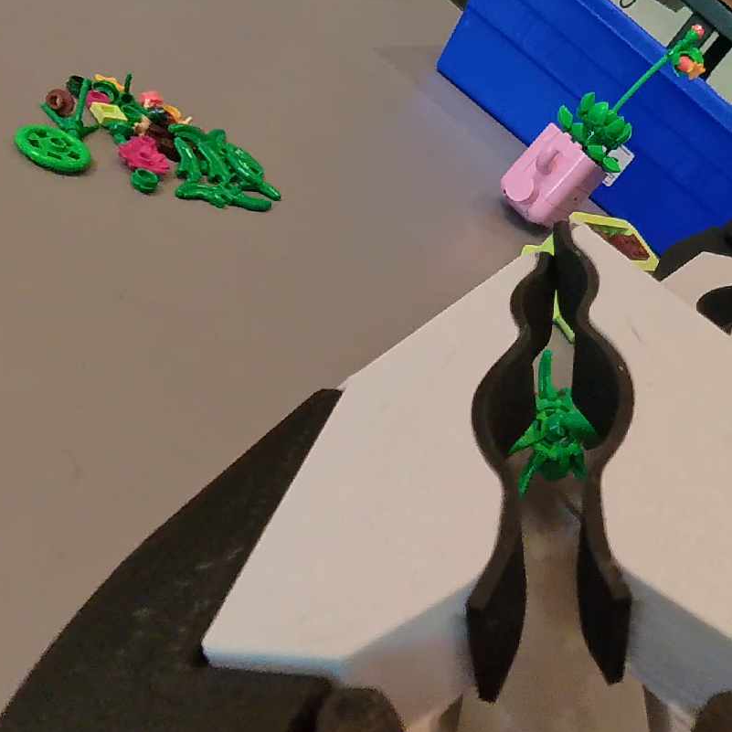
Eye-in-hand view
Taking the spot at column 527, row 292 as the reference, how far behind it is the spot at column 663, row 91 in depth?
approx. 0.334 metres
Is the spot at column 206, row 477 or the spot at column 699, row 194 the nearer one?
the spot at column 206, row 477
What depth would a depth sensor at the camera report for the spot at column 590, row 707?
approx. 0.193 metres
